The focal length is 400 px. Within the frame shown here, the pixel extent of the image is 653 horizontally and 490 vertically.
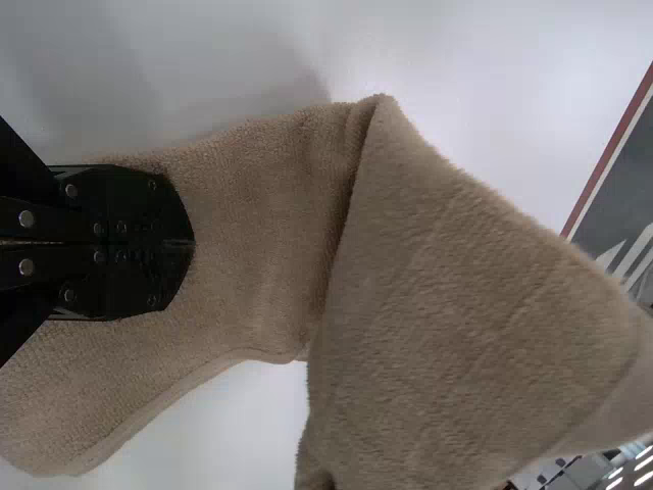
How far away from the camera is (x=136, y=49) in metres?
0.15

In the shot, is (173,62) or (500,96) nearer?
(173,62)

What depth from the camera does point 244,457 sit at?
0.40 meters

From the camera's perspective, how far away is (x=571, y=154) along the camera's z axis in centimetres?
39.1

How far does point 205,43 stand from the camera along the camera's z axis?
0.16m

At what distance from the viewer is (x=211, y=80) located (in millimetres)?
173

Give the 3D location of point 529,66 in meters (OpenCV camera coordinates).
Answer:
(0.144, -0.123, 0.281)

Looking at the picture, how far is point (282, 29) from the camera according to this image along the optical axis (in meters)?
0.18

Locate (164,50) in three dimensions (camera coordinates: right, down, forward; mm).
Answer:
(-64, -75, 157)

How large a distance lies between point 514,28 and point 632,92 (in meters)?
0.21

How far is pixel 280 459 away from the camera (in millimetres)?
446

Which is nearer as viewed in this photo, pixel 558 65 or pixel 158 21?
pixel 158 21

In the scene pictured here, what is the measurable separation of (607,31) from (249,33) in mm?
292

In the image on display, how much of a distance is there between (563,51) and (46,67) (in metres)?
0.32

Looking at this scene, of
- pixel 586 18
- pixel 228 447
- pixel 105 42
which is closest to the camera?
pixel 105 42

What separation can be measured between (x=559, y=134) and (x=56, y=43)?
37.5 cm

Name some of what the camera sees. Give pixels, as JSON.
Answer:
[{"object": "towel", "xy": [255, 224]}]

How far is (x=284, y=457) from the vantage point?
0.45 m
